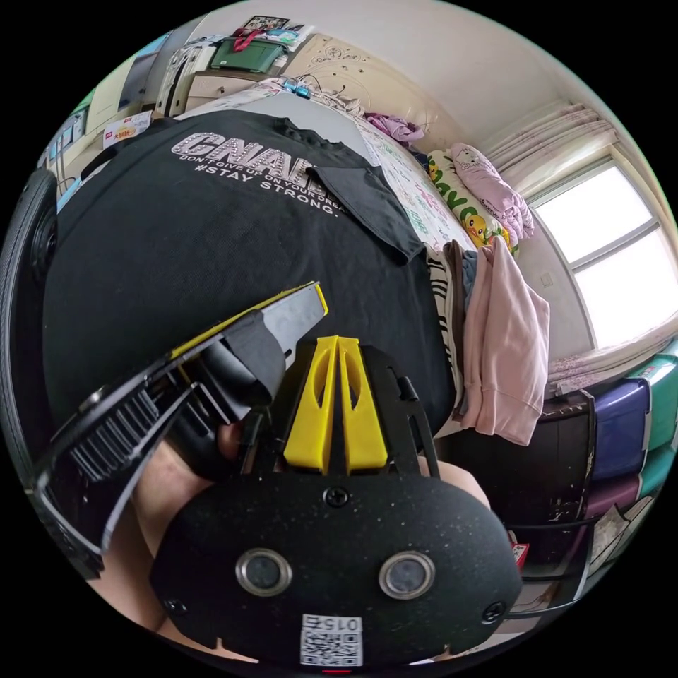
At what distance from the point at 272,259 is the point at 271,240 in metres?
0.029

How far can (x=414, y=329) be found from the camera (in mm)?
291

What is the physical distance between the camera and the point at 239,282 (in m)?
0.169

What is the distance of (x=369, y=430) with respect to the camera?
6.7 centimetres

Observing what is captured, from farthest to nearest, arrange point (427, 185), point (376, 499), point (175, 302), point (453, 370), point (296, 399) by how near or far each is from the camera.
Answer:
point (427, 185) > point (453, 370) > point (175, 302) > point (296, 399) > point (376, 499)

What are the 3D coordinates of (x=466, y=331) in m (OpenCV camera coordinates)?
(0.259, -0.027, 0.351)

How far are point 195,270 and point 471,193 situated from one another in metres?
1.643

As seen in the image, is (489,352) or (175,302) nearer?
(175,302)

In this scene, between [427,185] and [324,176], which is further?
[427,185]

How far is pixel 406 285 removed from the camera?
316mm

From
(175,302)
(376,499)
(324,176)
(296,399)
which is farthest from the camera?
(324,176)

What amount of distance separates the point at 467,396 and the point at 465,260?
1.089 ft

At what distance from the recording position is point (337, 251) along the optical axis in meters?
0.252

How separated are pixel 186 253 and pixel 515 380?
523mm

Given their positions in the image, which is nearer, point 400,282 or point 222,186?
point 222,186

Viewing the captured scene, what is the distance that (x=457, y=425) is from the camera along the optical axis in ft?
1.177

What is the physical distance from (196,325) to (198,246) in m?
0.085

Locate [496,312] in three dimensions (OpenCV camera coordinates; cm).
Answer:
(31.3, -6.4, 31.5)

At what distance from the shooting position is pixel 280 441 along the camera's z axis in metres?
0.063

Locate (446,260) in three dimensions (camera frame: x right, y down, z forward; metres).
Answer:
(0.276, -0.214, 0.436)

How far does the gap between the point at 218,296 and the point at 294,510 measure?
17.2 centimetres

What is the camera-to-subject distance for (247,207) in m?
0.197

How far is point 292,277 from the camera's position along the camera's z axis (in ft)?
0.663
